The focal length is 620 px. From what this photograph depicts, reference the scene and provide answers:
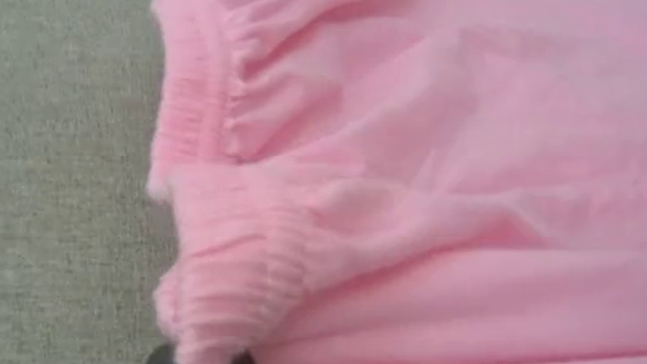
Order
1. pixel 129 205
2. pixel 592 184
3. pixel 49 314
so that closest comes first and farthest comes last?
1. pixel 49 314
2. pixel 129 205
3. pixel 592 184

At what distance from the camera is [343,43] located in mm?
240

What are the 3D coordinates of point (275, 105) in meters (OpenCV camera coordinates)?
(-0.016, -0.024, 0.200)

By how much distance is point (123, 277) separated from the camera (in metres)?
0.16

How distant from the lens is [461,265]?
0.17 meters

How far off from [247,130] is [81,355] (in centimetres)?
8.2

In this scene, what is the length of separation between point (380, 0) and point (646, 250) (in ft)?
0.46

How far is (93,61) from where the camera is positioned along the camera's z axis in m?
0.23

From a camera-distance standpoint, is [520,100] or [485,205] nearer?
[485,205]

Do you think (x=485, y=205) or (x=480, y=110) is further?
(x=480, y=110)

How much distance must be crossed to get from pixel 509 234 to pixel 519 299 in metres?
0.03

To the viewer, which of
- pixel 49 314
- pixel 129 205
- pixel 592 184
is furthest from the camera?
pixel 592 184

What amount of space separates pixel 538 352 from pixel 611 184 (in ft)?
0.28

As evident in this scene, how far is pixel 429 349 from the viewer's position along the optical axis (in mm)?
149

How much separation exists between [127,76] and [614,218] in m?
0.17

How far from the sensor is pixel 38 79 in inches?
8.66

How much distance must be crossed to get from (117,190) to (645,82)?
216 mm

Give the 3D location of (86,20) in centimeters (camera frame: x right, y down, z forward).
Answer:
(-10.0, -6.8, 25.8)

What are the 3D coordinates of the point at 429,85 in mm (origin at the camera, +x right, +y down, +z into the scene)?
(35, -32, 227)

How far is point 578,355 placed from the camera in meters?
0.16

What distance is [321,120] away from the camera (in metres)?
0.21

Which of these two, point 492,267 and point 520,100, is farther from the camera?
point 520,100

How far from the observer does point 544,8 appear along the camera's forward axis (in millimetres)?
315
